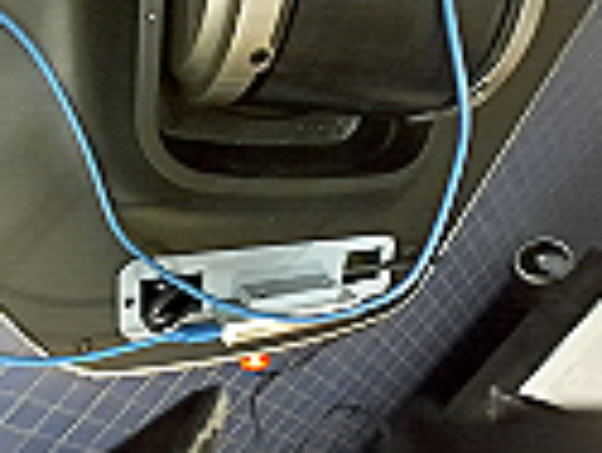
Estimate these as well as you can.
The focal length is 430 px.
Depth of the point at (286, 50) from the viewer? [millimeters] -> 173 mm
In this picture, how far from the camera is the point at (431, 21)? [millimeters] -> 200 mm
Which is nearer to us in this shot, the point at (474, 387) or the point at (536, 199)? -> the point at (474, 387)
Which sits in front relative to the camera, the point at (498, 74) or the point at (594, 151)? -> the point at (498, 74)
